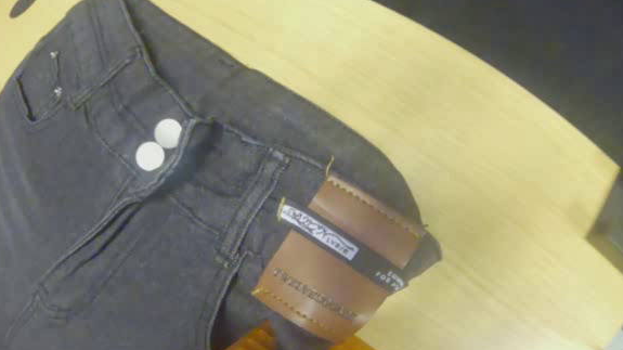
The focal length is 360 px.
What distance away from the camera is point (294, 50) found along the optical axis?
20.2cm

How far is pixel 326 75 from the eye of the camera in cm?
19.6

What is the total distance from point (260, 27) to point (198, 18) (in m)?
0.049

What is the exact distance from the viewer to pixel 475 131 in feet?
0.581

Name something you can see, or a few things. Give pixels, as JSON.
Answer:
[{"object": "dark jeans", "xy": [62, 216]}]

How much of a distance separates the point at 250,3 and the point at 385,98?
11.8 centimetres

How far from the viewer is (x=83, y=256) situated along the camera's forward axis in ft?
0.544

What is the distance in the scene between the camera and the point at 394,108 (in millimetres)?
186

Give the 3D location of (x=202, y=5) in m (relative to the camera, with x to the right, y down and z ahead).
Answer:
(-0.075, -0.139, 0.221)

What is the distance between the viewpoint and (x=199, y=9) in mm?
220

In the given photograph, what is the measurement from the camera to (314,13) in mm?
206

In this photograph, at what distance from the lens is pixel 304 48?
20.1 cm

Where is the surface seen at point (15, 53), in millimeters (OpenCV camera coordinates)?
(-307, -158, 259)
